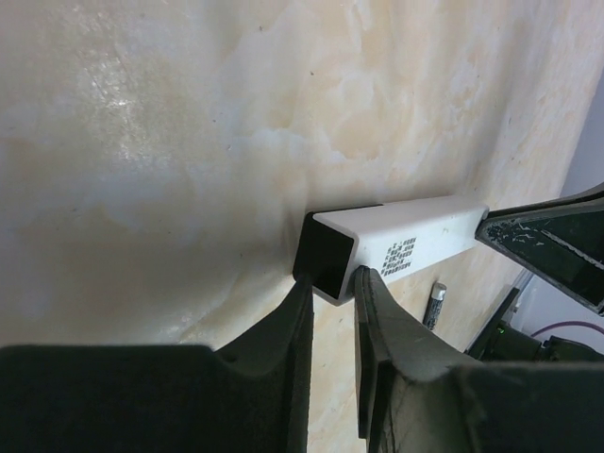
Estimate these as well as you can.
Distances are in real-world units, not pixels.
**Question:** Find the distance between the spot at (476,248) and the spot at (87,257).
**Answer:** 13.0 in.

**Question:** How far is the spot at (159,80) from where the picture was taken?
**Answer:** 3.7 in.

**Question:** Is the camera more than 20 in away from the spot at (476,248)? (yes/no)
**Answer:** No.

**Question:** Estimate how far from the lens the spot at (454,314) is.
**Answer:** 15.1 in.

